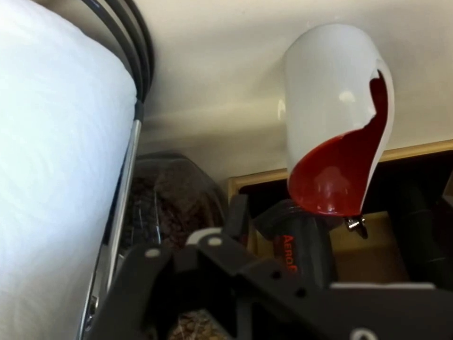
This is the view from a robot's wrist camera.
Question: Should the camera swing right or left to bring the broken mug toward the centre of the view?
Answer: right

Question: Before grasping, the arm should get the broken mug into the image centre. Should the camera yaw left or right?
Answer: right

